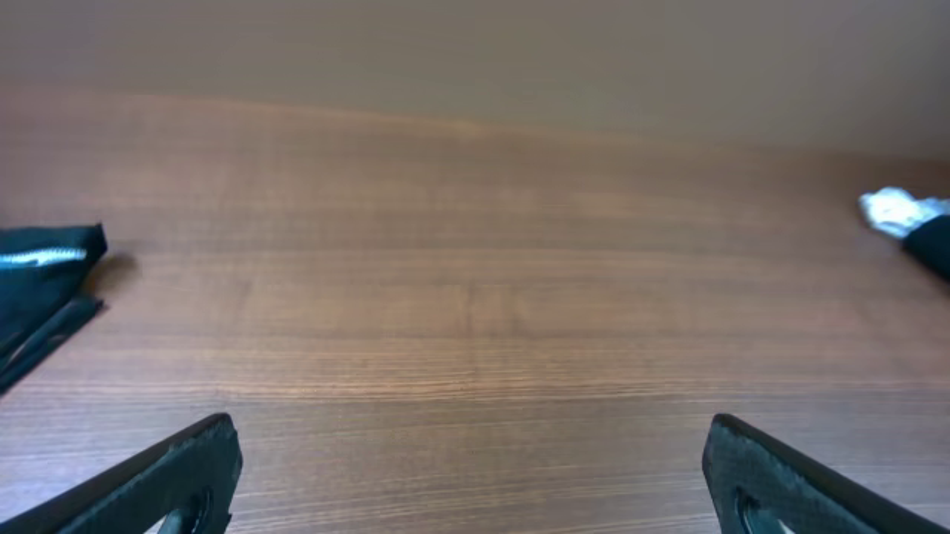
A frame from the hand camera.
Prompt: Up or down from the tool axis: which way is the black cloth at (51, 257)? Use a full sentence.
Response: In the tool frame, the vertical direction toward the black cloth at (51, 257) is down.

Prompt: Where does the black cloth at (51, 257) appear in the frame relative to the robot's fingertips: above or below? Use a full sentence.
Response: The black cloth at (51, 257) appears above the robot's fingertips in the frame.

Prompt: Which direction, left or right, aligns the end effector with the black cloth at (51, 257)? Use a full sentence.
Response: In the photo, the black cloth at (51, 257) is found to the left of the gripper.

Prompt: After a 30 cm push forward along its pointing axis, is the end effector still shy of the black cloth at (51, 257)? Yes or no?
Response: No

